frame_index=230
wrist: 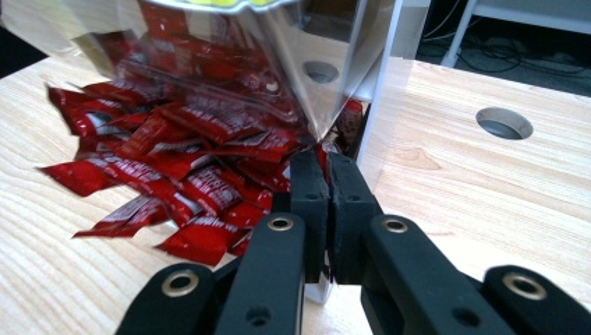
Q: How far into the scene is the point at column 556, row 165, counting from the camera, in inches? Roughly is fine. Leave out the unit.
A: 10
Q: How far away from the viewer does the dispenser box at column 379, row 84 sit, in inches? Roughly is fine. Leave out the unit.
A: 4
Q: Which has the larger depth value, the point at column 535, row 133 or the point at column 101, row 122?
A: point at column 535, row 133
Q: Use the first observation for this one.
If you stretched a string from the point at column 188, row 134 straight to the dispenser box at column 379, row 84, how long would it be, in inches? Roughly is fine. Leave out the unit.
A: 3
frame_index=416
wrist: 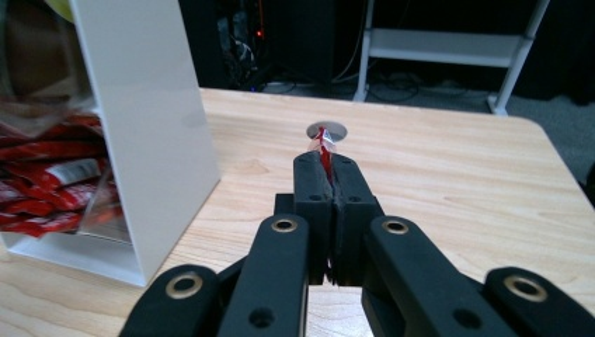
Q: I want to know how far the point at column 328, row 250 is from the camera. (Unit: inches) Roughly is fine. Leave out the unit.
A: 3
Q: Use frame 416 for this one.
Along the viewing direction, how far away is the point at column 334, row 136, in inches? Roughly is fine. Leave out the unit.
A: 15
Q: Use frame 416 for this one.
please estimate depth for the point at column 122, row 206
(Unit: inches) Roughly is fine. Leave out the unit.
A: 8
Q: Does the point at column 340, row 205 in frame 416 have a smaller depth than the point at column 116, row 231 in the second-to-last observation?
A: yes
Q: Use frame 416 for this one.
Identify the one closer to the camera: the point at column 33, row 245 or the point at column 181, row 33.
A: point at column 181, row 33
